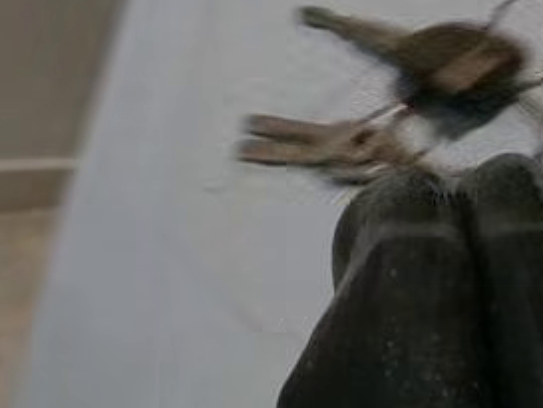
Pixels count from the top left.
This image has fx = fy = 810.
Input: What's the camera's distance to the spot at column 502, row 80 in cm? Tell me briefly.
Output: Estimated at 20.0cm.
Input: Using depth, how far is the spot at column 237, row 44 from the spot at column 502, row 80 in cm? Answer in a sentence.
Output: They're about 8.3cm apart.
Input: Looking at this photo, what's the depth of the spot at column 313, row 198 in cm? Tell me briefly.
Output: 19.1cm from the camera.
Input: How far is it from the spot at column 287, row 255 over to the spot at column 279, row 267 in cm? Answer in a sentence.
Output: It comes to 0.4cm.
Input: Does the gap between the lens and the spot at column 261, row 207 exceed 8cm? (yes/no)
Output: Yes.
